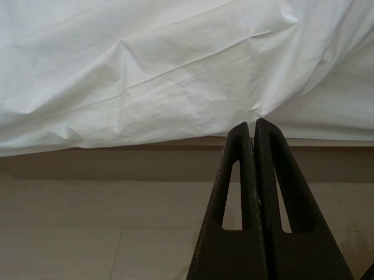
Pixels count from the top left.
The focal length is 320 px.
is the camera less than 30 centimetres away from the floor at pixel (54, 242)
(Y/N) N
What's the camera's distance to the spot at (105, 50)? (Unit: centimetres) 35.8
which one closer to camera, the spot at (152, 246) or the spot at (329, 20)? spot at (329, 20)
